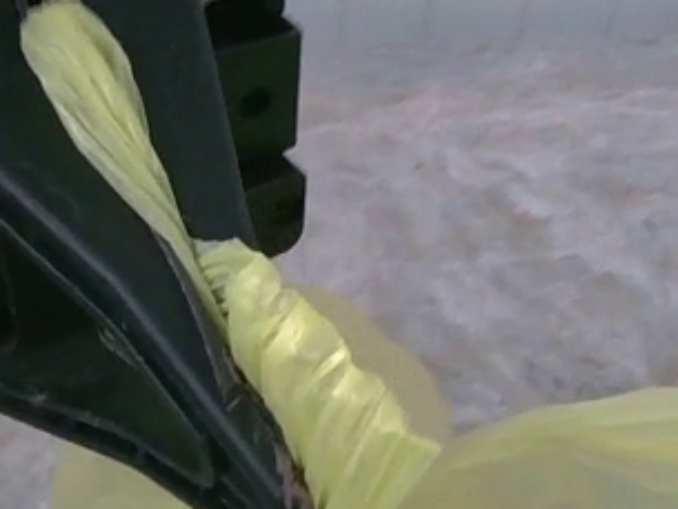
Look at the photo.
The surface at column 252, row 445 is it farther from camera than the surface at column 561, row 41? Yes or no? no
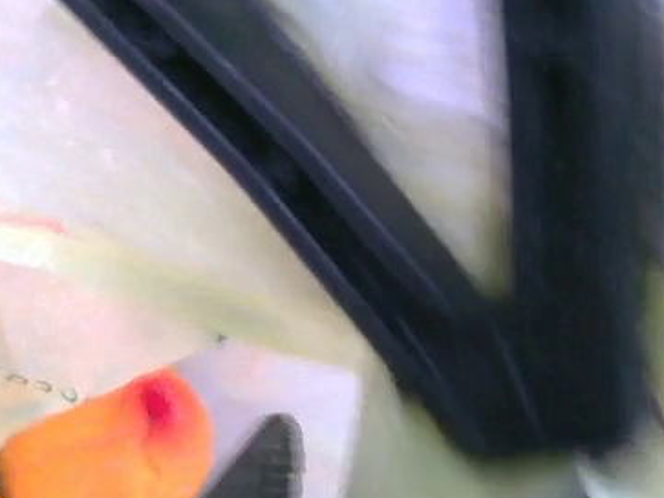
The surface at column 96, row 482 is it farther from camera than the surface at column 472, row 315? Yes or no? yes
